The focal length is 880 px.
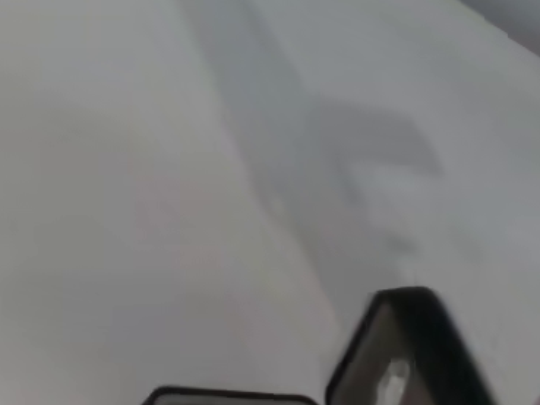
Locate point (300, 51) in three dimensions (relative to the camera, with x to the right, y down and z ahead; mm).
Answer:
(17, -85, 505)

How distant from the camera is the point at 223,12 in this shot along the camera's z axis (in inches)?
19.02

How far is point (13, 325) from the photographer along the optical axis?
0.871 feet

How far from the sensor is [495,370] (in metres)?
0.40

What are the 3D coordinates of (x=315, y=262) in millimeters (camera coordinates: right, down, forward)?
(19, 26, 380)

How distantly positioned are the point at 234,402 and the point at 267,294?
2.70 inches

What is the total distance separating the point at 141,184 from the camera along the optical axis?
346mm

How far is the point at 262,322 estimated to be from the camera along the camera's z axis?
1.096 feet

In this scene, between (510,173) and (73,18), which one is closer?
(73,18)

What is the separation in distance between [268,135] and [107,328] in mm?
166

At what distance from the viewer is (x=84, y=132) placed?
0.35 meters

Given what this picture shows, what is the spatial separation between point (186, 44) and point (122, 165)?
0.368 feet

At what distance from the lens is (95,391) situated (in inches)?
10.52

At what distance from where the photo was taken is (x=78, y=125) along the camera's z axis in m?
0.35

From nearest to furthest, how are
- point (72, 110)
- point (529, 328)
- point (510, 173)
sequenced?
point (72, 110) < point (529, 328) < point (510, 173)

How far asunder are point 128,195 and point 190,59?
116 mm

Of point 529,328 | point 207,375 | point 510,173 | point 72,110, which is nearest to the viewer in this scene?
point 207,375

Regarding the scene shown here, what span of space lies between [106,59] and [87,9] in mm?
33

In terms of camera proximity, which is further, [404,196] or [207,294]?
[404,196]

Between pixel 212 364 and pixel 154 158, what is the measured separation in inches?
3.89

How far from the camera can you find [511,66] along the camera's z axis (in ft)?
2.25

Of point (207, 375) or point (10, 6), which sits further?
point (10, 6)

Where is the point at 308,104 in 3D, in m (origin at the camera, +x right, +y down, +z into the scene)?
(0.020, -0.051, 0.469)
